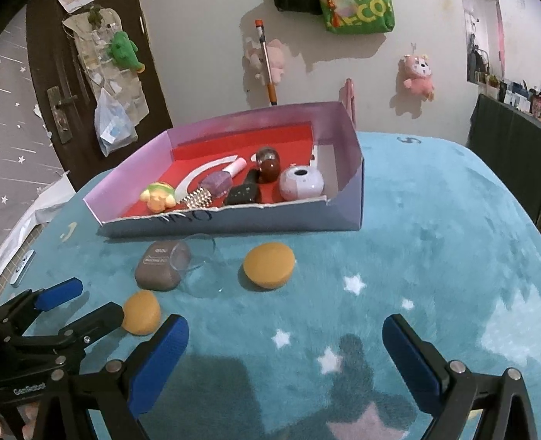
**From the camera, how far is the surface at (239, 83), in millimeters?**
1145 mm

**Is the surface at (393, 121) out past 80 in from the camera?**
no

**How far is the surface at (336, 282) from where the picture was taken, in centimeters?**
16.0 cm

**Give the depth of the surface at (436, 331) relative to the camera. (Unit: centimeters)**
11.0 cm

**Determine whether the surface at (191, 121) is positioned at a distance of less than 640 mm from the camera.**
no

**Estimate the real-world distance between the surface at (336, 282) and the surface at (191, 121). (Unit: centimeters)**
146.1 cm

